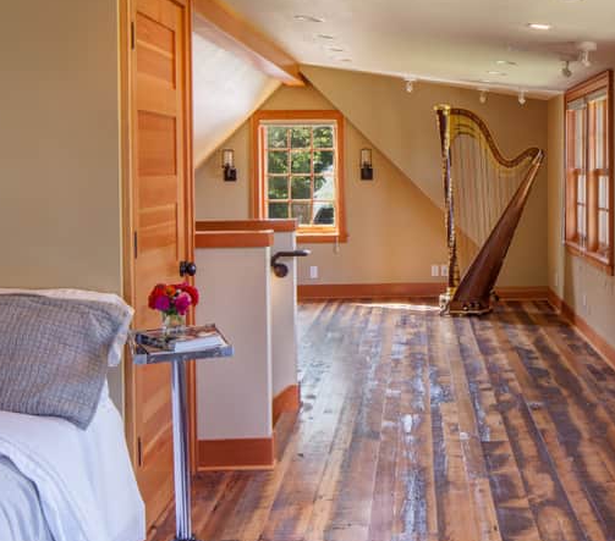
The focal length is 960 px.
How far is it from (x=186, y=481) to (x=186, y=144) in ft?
5.33

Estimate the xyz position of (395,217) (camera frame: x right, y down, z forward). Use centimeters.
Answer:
(95, -57, 1031)

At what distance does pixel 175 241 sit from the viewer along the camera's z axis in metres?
4.16

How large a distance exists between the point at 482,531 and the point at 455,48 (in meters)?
3.46

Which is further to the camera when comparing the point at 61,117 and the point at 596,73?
the point at 596,73

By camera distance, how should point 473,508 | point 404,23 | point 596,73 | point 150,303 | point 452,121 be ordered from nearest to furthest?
point 150,303 → point 473,508 → point 404,23 → point 596,73 → point 452,121

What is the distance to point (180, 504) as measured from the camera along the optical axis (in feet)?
10.9

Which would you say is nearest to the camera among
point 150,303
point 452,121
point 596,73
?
point 150,303

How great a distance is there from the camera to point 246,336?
181 inches

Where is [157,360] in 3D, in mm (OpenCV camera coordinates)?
(-463, 278, 3013)

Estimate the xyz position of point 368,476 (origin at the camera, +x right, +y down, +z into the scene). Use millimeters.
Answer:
(282, 947, 4461)

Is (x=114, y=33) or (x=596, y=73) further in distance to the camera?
(x=596, y=73)

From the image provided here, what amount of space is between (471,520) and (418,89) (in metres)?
6.74

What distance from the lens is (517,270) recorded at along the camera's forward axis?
1000 cm

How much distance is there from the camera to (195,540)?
3.37 metres

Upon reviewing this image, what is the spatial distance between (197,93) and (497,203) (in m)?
3.35

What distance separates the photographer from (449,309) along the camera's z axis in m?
9.07

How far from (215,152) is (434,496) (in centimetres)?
685

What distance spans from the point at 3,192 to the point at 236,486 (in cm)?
174

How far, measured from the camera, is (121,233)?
3422 millimetres

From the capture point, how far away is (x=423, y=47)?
6378mm

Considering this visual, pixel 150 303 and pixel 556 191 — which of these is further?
pixel 556 191

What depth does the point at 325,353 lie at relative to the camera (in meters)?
7.42
